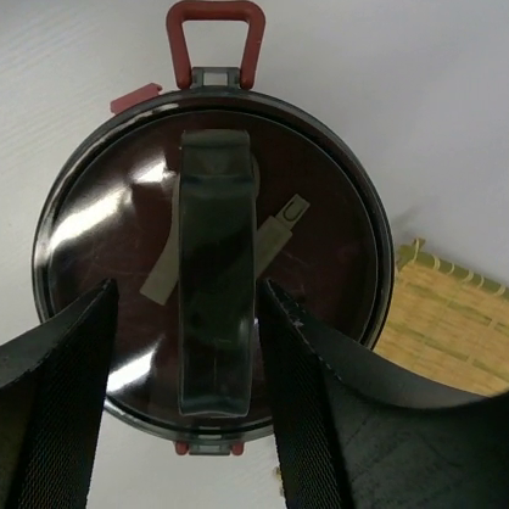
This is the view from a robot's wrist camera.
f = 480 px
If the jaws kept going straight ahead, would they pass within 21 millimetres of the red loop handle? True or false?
False.
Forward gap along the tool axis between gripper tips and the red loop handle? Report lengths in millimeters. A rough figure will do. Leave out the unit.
99
